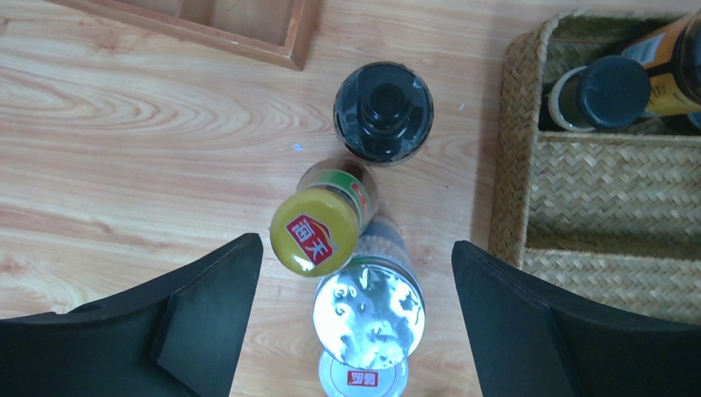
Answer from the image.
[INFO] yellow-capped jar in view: yes
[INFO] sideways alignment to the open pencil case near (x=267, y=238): no open pencil case in this image
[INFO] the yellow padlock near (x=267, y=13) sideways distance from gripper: no yellow padlock in view
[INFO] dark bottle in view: yes
